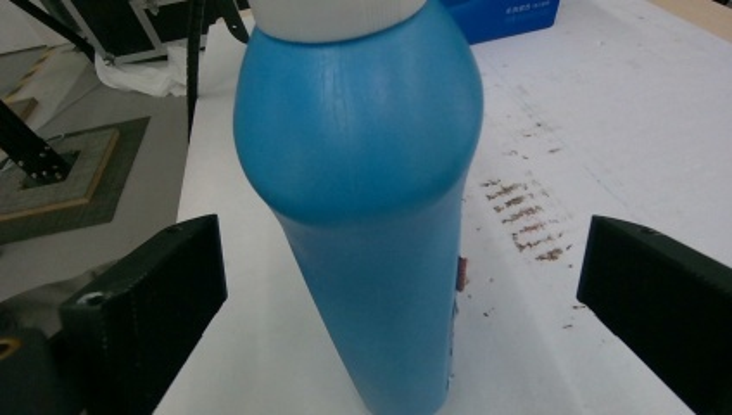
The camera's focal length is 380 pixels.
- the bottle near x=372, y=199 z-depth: 62 mm.
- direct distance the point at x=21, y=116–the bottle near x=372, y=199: 2405 mm.
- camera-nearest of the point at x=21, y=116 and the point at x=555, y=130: The point at x=555, y=130.
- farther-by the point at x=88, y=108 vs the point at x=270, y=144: 1693 mm.
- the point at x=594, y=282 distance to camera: 90 mm.
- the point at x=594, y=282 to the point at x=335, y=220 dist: 68 mm.
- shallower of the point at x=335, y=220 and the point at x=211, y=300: The point at x=335, y=220.
